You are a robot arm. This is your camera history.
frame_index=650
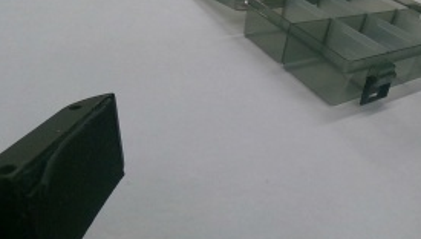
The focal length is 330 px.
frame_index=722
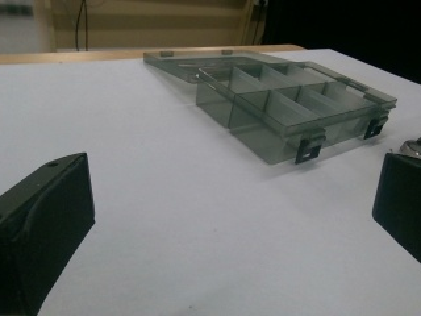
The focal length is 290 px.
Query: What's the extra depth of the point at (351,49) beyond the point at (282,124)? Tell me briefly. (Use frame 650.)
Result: About 39 millimetres.
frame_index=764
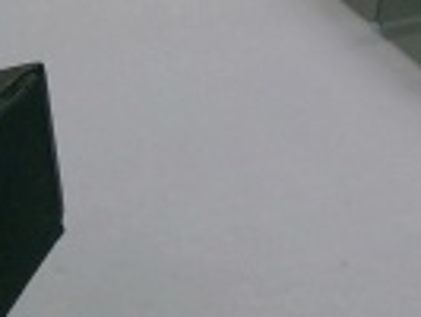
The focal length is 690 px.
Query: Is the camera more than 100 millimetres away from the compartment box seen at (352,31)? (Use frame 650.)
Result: Yes
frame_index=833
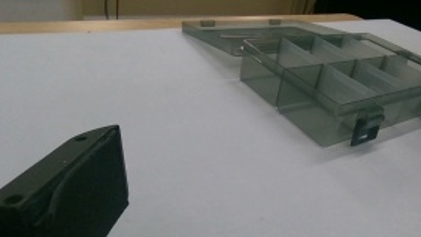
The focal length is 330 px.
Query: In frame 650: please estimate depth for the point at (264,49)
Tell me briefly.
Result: The camera is 300 millimetres from the point at (264,49).
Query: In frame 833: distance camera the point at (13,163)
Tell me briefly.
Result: Roughly 208 millimetres.
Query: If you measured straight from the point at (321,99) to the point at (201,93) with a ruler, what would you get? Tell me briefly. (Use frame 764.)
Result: Looks like 43 millimetres.
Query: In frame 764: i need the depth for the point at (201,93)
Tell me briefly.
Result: It's roughly 244 millimetres from the lens.
